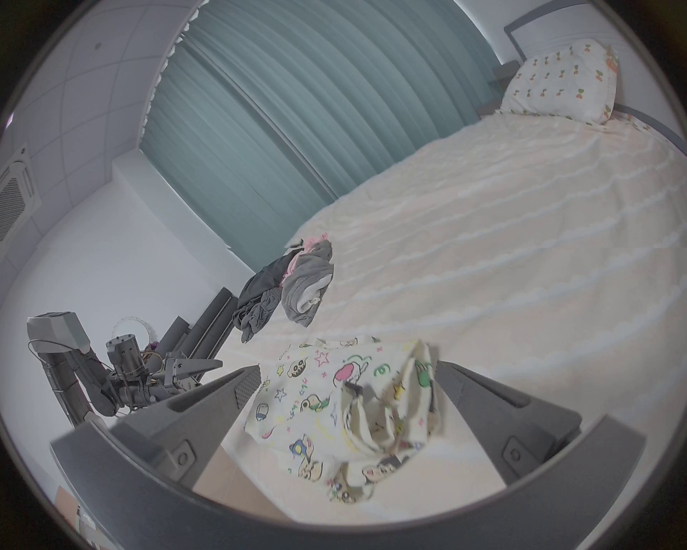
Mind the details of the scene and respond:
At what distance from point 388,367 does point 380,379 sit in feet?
0.047

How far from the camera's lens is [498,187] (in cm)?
29.7

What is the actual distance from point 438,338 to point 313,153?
1620 millimetres

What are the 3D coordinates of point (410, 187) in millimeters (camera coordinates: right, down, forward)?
(249, -326, 621)

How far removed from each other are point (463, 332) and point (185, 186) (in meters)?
2.851

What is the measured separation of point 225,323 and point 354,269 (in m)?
2.089

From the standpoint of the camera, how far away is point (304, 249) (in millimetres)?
767

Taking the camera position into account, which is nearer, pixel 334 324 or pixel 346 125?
pixel 334 324

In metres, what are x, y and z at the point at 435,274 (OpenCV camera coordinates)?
(0.148, -0.002, 0.279)

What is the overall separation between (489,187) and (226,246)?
2.765 meters

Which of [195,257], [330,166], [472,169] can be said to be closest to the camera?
[472,169]

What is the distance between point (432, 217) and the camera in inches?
15.40

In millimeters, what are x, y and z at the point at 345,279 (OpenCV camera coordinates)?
(5, 9, 466)

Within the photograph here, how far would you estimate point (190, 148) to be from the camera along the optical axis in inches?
54.08

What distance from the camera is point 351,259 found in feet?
1.713

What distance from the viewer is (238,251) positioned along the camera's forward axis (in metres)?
2.326

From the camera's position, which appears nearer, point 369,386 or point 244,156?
point 369,386

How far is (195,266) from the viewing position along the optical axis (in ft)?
6.351

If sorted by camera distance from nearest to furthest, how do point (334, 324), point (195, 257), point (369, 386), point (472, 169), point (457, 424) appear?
point (457, 424) < point (369, 386) < point (334, 324) < point (472, 169) < point (195, 257)

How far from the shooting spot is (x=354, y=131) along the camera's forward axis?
117.6 centimetres

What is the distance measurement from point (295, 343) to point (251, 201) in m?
1.868

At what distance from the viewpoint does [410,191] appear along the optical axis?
589 millimetres

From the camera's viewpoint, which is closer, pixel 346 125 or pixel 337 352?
pixel 337 352
